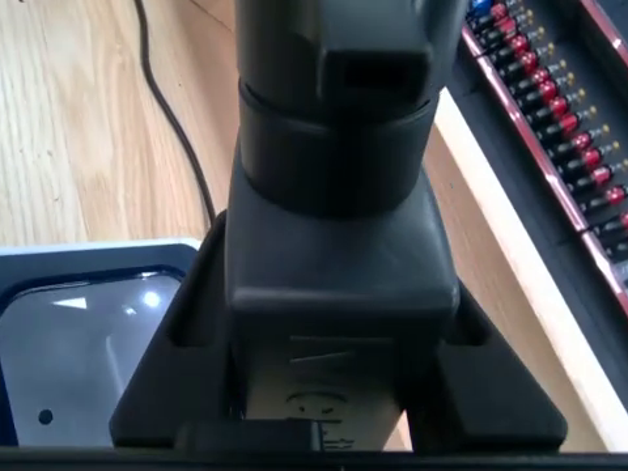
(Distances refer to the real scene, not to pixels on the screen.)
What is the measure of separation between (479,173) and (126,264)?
22.8cm

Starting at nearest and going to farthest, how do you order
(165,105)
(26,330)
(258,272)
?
1. (258,272)
2. (26,330)
3. (165,105)

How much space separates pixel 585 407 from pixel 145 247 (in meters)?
0.25

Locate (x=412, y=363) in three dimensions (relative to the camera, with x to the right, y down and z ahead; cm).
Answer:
(1.7, 2.3, 7.8)

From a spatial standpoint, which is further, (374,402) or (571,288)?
(571,288)

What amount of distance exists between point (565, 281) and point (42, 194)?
195.8 centimetres

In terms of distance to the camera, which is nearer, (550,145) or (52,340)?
(52,340)

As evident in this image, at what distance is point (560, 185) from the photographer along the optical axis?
1.76m

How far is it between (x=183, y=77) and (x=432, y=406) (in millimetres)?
359

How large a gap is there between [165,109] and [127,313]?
22.9cm

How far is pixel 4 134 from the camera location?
0.618 ft

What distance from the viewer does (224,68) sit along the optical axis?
1.488 feet

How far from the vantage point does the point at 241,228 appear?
0.239 ft

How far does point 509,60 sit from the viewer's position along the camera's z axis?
1881 millimetres

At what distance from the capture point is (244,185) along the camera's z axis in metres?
0.08

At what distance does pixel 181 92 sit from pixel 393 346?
0.34 metres

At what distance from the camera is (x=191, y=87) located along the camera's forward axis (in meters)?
0.37

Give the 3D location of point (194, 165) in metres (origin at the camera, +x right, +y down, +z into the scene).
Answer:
(-0.090, -0.052, 0.316)

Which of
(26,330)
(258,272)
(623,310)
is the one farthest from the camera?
(623,310)

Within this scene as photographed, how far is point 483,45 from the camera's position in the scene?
193.1 cm

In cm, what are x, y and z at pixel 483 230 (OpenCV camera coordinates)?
(11.0, -0.3, 28.8)

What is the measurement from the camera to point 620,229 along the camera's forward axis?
65.97 inches

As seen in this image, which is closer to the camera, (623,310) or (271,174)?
(271,174)
